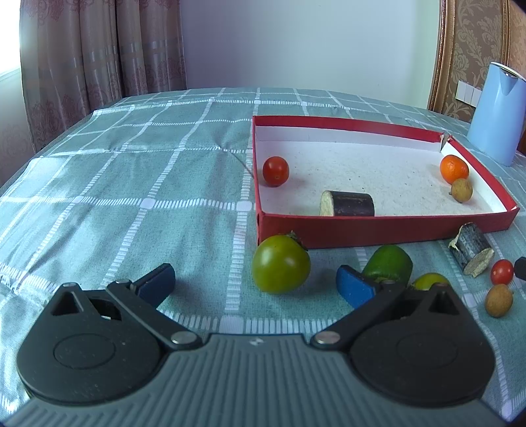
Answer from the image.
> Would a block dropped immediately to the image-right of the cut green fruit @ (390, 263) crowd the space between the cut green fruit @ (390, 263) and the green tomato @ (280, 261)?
no
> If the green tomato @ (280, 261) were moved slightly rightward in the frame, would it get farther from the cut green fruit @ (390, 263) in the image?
no
